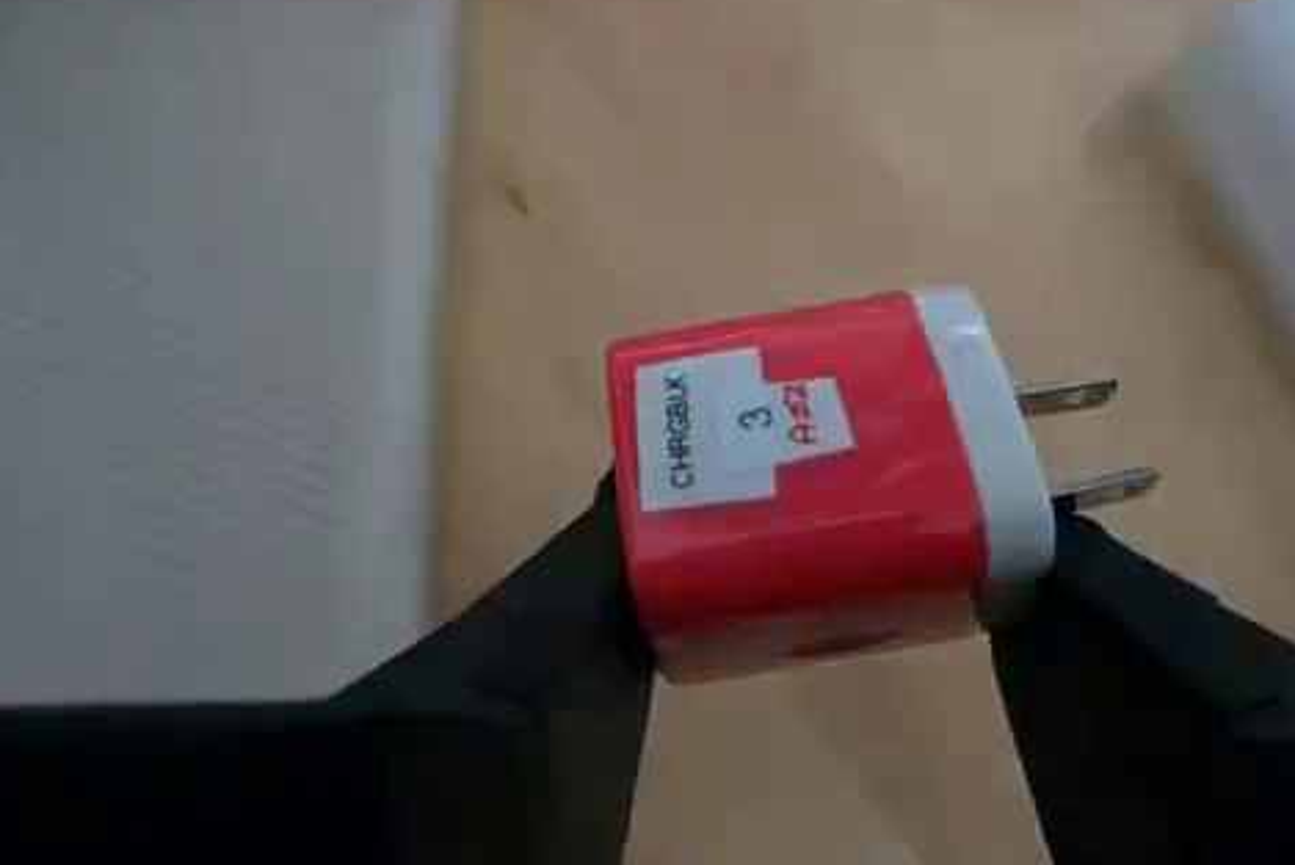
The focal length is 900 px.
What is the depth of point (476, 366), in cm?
16.4
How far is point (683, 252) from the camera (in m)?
0.178
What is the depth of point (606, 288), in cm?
17.2
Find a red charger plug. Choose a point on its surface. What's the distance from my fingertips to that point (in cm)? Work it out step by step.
Where the fingertips would meet: pixel (816, 524), depth ≈ 10.9 cm
Red charger plug: pixel (832, 493), depth ≈ 8.0 cm
Ahead = object depth − fingertip depth = 8.0 − 10.9 = -2.9 cm
Right of the fingertips ≈ -0.1 cm
Down from the fingertips ≈ -0.8 cm
Straight-line distance = √(ahead² + right² + down²) = √((-2.9)² + (-0.1)² + (-0.8)²) = 3.0 cm
